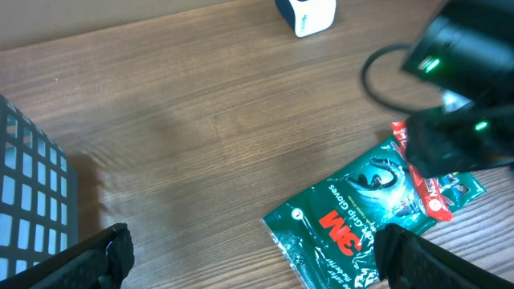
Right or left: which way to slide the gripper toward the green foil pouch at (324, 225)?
Right
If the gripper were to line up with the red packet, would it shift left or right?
Right
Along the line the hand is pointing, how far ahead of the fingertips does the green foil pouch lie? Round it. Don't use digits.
Nineteen centimetres
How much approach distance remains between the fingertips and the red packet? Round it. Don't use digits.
Twenty-three centimetres
